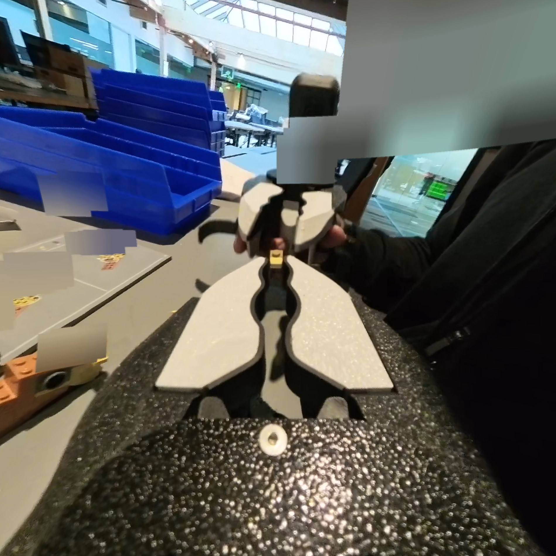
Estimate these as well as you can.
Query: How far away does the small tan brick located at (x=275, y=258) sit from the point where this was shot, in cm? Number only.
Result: 13.8
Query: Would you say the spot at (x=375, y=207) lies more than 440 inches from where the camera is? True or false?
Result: false
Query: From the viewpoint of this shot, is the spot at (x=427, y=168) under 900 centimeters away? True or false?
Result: true
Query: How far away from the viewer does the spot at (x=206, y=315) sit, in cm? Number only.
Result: 8.6
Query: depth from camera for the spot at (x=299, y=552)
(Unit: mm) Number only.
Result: 36
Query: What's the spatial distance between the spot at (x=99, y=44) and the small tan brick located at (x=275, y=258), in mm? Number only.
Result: 7591
